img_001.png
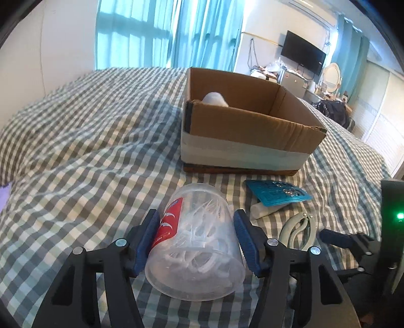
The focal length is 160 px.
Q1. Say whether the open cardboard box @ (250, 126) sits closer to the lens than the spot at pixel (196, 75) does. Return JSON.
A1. {"estimate": true}

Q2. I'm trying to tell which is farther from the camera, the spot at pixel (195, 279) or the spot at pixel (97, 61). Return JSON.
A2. {"estimate": "spot at pixel (97, 61)"}

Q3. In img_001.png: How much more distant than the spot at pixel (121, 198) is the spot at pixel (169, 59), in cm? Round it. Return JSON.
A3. {"estimate_cm": 158}

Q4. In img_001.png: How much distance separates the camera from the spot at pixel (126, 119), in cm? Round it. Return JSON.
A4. {"estimate_cm": 26}

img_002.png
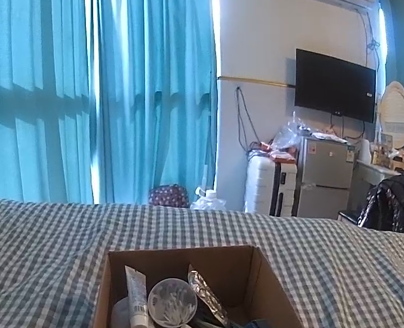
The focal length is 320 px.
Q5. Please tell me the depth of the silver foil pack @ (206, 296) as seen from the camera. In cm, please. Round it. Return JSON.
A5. {"estimate_cm": 39}

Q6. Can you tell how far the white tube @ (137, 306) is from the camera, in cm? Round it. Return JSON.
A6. {"estimate_cm": 33}

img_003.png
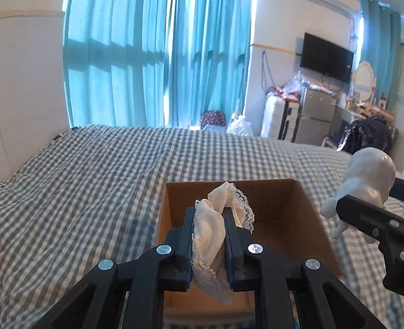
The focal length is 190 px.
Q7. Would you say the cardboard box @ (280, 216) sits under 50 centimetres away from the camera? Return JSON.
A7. {"estimate": true}

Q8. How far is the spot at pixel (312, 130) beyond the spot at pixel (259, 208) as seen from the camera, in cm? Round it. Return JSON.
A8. {"estimate_cm": 142}

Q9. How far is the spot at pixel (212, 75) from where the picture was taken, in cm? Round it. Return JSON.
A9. {"estimate_cm": 210}

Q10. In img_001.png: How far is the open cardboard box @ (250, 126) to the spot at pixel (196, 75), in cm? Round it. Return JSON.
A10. {"estimate_cm": 19}

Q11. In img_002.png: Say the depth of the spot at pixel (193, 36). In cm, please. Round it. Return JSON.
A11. {"estimate_cm": 235}

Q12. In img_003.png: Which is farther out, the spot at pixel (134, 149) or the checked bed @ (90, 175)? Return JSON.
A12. {"estimate": "spot at pixel (134, 149)"}

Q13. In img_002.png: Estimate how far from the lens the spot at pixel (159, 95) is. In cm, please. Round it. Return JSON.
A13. {"estimate_cm": 244}

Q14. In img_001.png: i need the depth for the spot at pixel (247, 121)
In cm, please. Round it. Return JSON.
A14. {"estimate_cm": 16}

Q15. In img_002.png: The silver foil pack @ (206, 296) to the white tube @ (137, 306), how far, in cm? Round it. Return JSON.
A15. {"estimate_cm": 10}

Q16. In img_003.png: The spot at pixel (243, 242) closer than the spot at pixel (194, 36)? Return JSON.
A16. {"estimate": true}

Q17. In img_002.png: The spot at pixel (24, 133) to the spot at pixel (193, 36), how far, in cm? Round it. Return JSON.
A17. {"estimate_cm": 160}

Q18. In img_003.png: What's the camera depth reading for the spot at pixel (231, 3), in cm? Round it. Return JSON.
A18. {"estimate_cm": 160}

